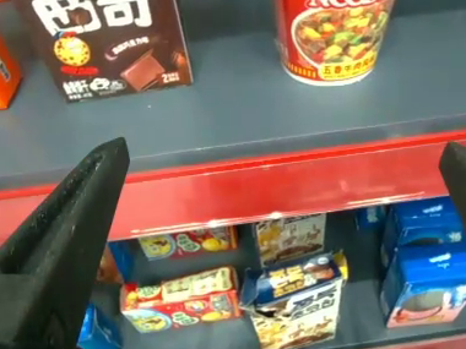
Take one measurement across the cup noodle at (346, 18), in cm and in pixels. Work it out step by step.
True size ≈ 6.8 cm
Endpoints: (276, 18), (389, 18)
Size in pixels = 389 - 276 = 113 px
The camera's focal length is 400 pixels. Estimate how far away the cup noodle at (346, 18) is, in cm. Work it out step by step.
Distance = focal length · true size / size in pixels = 400 · 6.8 / 113 = 24.1 cm
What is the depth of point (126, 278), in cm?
63.1
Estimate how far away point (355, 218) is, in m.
0.678
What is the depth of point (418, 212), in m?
0.535
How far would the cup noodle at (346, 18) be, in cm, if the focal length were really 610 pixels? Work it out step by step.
Distance = focal length · true size / size in pixels = 610 · 6.8 / 113 = 36.7 cm
